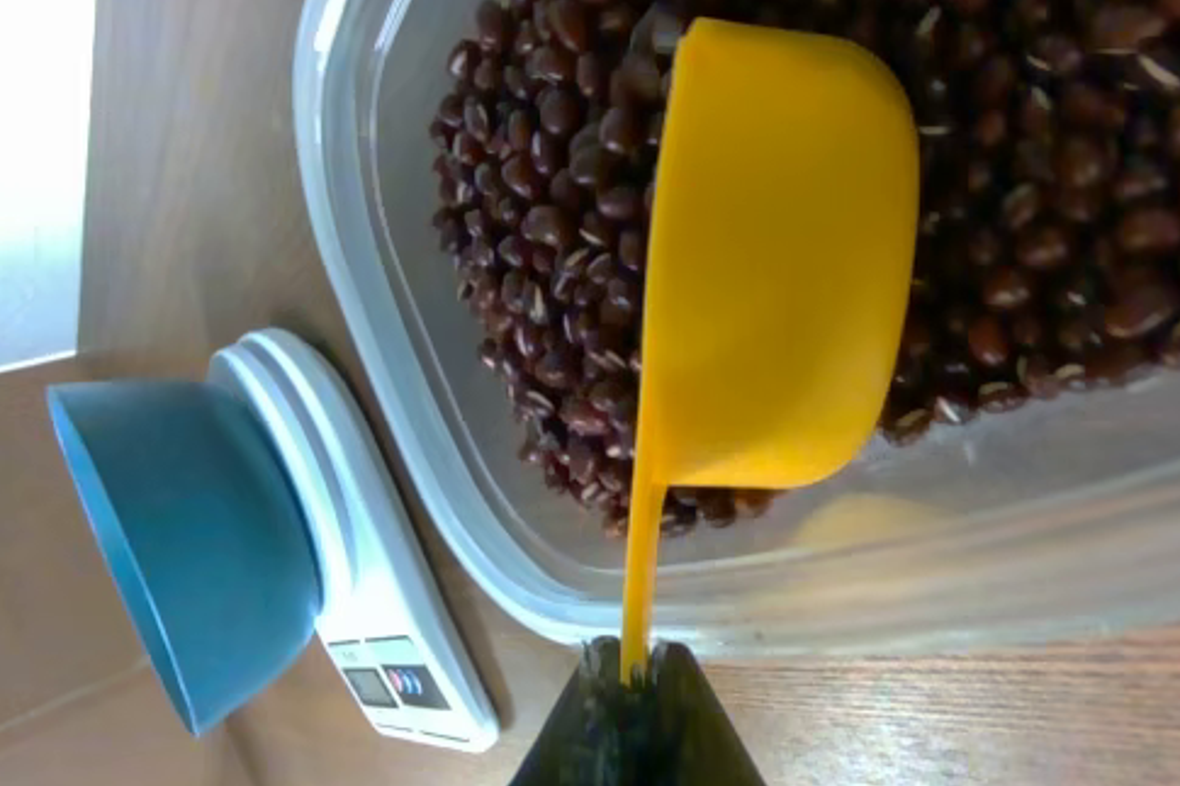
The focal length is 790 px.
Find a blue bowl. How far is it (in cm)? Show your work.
Position in the image: (166, 448)
Edge pixels: (138, 382), (267, 682)
Size in pixels = √((267 − 138)² + (682 − 382)²) = 327 px
Real size ≈ 14.0 cm
Depth = focal length × real size / size in pixels = 790 × 14.0 / 327 = 33.8 cm
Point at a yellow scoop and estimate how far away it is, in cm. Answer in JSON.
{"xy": [784, 212], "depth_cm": 9.3}
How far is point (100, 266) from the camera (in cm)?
74.9
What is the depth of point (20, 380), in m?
1.001
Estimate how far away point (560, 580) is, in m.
0.136
